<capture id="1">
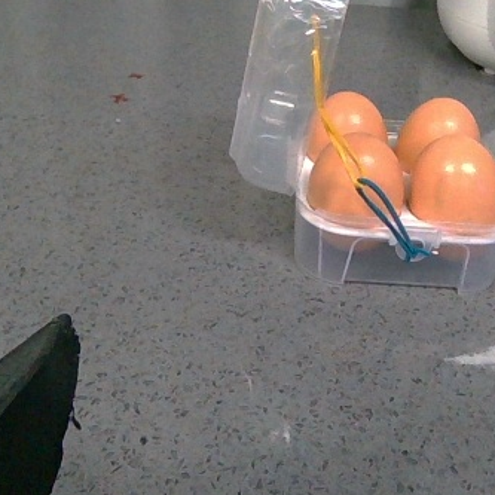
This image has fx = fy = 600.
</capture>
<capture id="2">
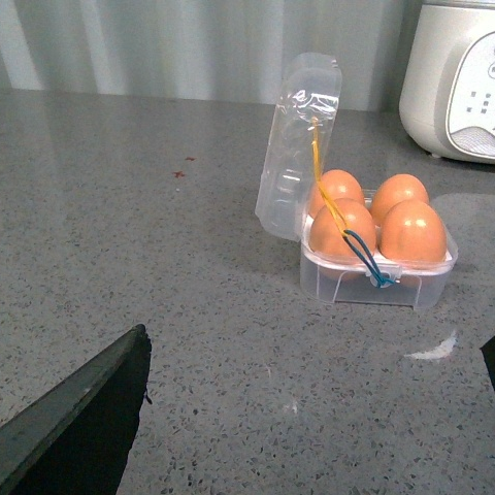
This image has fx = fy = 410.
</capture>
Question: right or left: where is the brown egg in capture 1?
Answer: right

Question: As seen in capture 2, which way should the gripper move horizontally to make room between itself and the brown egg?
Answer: left

